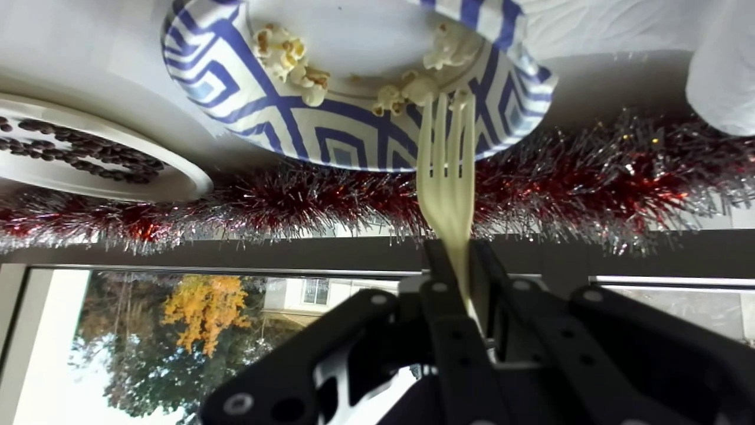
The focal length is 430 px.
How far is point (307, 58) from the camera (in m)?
0.203
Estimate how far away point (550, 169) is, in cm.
25.8
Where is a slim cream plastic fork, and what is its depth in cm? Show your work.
Location: (449, 204)
Endpoints: (420, 210), (473, 208)
Size in pixels = √((473 - 420)² + (210 - 208)²) = 53 px
Real size ≈ 2.0 cm
Distance from the camera = focal length × real size / size in pixels = 430 × 2.0 / 53 = 16.2 cm
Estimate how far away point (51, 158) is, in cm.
38.6
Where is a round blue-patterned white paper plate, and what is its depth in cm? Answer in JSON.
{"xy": [348, 133], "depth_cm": 23.5}
